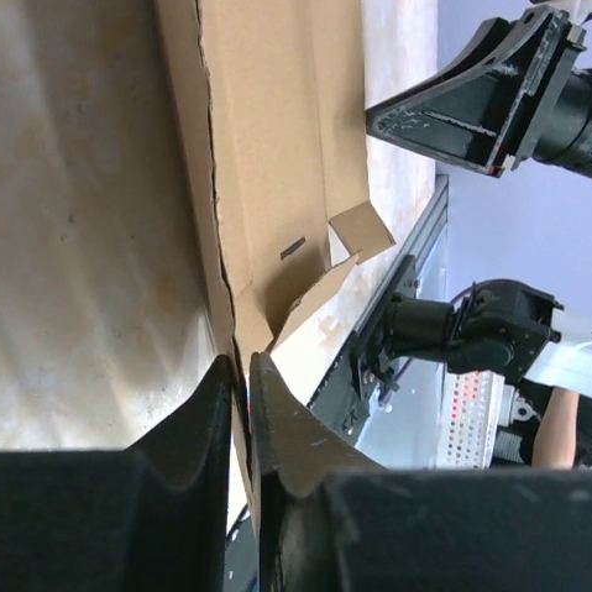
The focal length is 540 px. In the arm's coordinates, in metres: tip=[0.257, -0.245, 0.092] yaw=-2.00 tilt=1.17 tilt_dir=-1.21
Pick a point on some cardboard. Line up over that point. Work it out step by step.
Cardboard: pixel (262, 53)
Spot straight below the gripper: (48, 329)
Gap right in the image ≈ 0.132 m
Gap up in the image ≈ 0.122 m
Image right, in the arm's axes = (cos(yaw), sin(yaw)) = (cos(-2.00), sin(-2.00)) = (-0.416, -0.909)
Image up, in the arm's axes = (-sin(yaw), cos(yaw)) = (0.909, -0.416)
Move = gap right × image right + gap up × image up = 0.132 × (-0.416, -0.909) + 0.122 × (0.909, -0.416) = (0.056, -0.171) m
New position = tip + move = (0.257, -0.245) + (0.056, -0.171) = (0.313, -0.416) m
Distance to move = √(0.056² + (-0.171)²) = 0.180 m
Lined up to begin with (within 0.02 m)? 0.180 ≥ 0.02, so no
